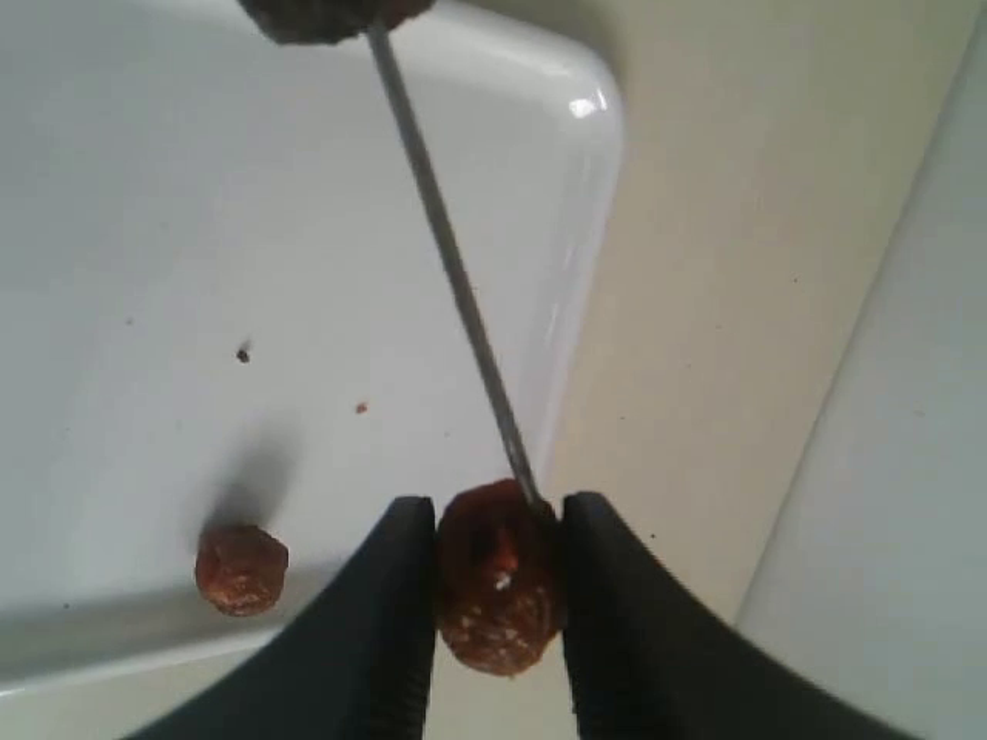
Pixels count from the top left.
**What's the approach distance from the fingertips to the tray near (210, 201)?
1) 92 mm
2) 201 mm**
1

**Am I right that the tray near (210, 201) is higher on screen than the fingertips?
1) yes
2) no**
1

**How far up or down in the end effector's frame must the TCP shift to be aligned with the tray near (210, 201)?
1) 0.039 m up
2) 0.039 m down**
1

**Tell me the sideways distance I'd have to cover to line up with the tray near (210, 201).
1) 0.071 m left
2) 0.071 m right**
1

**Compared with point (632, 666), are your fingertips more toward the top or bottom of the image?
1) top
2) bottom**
1

